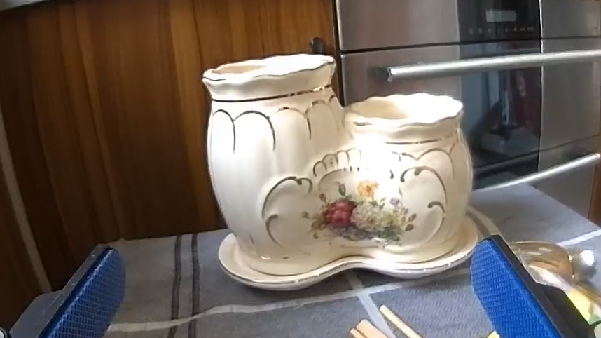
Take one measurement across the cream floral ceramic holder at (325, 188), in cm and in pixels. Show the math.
Physical span ~ 16.3 cm
Edge pixels: (211, 179), (468, 154)
Apparent span = sqrt((468 - 211)**2 + (179 - 154)**2) = 258 px
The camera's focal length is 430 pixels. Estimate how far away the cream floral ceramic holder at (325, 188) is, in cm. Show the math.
Depth = focal length * physical span / apparent span = 430 * 16.3 / 258 = 27.2 cm
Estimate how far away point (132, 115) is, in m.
0.523
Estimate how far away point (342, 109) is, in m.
0.273
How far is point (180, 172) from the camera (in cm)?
55.4
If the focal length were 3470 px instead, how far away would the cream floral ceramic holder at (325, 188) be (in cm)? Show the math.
Depth = focal length * physical span / apparent span = 3470 * 16.3 / 258 = 219.2 cm
